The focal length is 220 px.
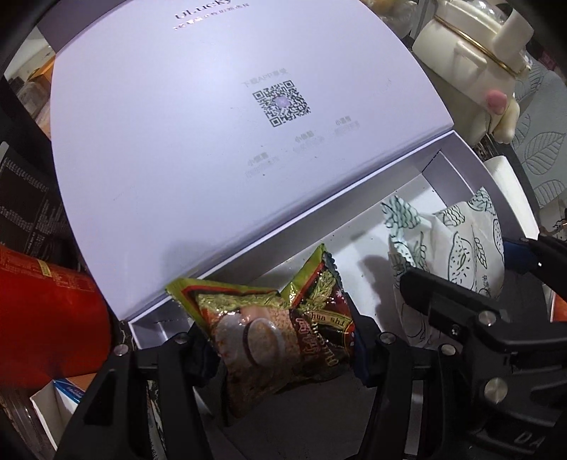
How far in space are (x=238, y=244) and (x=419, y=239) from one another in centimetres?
8.3

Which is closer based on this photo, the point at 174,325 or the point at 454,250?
the point at 454,250

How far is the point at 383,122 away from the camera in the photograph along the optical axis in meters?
0.086

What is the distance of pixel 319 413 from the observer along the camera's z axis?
0.106 metres

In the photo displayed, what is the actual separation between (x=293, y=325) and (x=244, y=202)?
50 millimetres

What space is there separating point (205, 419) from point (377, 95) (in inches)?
7.35

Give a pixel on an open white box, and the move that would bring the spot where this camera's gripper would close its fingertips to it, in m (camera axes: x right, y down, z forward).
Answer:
(457,176), offset (0.127, -0.081, -0.015)

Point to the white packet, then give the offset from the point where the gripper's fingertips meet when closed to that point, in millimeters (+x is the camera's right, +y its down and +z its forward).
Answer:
(457, 247), offset (88, -31, -47)

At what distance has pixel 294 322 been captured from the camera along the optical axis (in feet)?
0.257

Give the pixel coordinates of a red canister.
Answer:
(46, 311)

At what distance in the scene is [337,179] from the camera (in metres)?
0.085

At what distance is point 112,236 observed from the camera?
0.072 m

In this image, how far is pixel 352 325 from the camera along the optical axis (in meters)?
0.083

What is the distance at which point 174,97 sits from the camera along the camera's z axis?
0.228ft

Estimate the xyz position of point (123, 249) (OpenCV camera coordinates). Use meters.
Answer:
(-0.067, 0.004, 0.073)

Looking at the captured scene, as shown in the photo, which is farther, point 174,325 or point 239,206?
point 174,325

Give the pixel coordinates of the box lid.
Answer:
(220, 124)

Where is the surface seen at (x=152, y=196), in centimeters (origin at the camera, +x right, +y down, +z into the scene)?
(-5.1, -1.7, 7.3)

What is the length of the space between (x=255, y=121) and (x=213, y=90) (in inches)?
0.96

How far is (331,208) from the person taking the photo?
9.5cm

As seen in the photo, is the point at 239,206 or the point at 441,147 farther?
the point at 441,147
